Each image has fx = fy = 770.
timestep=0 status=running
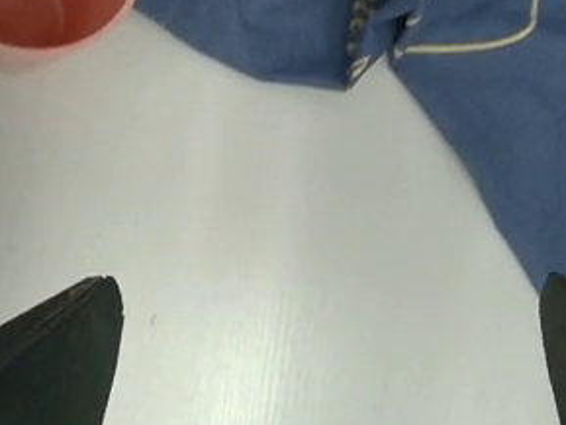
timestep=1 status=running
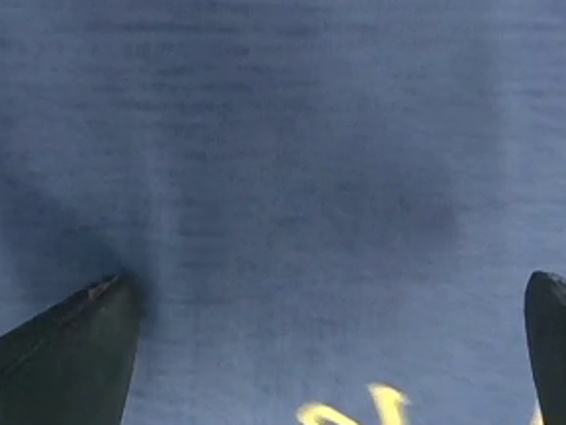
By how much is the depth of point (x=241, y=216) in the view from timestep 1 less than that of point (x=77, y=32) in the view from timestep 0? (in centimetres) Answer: 24.8 cm
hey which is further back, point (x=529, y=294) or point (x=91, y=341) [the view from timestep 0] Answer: point (x=529, y=294)
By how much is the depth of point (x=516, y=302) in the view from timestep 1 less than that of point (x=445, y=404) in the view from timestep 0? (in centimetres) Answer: 33.3 cm
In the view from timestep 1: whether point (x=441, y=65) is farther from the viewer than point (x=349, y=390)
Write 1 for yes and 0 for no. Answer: 0
